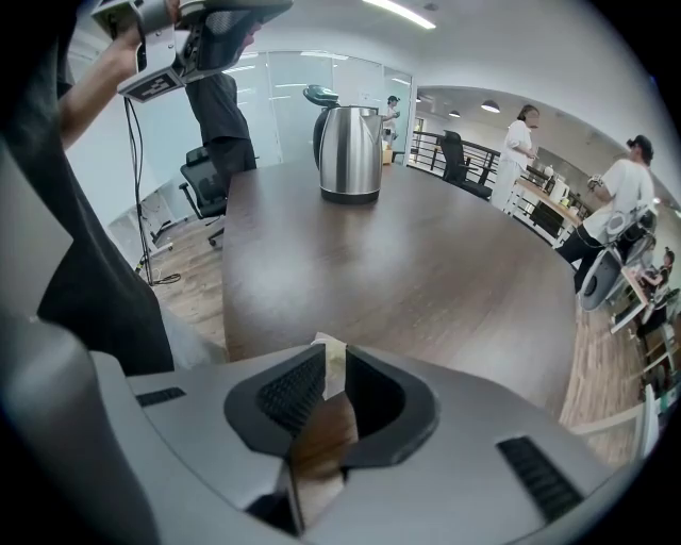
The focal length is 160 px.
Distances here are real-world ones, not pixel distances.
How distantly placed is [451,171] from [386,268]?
92.30 inches

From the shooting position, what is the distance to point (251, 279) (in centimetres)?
20.7

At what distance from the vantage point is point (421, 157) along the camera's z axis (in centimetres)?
373.4

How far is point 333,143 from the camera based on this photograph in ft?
0.956

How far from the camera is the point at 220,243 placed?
1.595m

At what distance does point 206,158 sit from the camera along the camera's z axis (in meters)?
1.286

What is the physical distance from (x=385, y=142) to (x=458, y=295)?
847 mm

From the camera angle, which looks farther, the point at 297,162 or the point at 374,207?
the point at 297,162

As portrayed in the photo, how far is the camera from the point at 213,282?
120.2 centimetres

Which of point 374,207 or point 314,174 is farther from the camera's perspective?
point 314,174

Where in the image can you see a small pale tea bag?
(330, 360)

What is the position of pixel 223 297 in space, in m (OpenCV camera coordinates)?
(-0.150, 0.039, 0.184)

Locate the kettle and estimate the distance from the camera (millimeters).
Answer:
(350, 155), 293 millimeters

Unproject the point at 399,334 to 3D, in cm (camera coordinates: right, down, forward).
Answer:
(6.4, 7.0, 15.5)

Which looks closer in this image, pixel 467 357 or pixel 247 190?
pixel 467 357

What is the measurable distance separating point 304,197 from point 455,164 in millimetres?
2349

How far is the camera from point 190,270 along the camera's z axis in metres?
1.297

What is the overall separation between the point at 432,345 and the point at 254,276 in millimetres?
236

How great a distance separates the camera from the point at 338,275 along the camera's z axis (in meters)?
0.213
